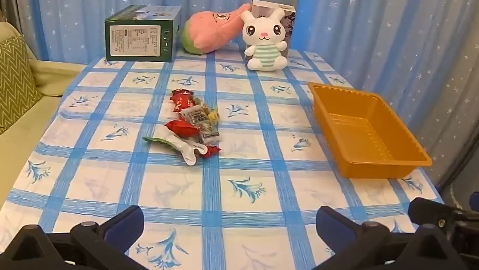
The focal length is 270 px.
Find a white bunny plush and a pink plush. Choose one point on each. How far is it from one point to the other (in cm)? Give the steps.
White bunny plush: pixel (265, 34), depth ≈ 69.9 cm
Pink plush: pixel (208, 31), depth ≈ 75.0 cm
Offset in the image plane ≈ 16.8 cm
Depth offset = 75.0 - 69.9 = 5.1 cm
Total distance = √(offset in the image plane² + depth offset²) = √(16.8² + 5.1²) = 17.6 cm
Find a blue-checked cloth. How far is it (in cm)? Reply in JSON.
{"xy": [236, 214], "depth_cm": 36.8}
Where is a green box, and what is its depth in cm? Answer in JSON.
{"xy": [141, 32], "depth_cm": 67.7}
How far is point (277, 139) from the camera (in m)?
0.520
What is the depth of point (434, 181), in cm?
118.8
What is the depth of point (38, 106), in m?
1.048
